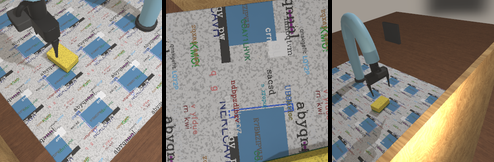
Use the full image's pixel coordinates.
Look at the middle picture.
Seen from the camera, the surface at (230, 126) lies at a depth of 0.287 m.
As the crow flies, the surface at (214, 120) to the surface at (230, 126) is 0.025 m.
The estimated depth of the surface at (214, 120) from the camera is 0.294 m.
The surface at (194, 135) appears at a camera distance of 0.298 m.
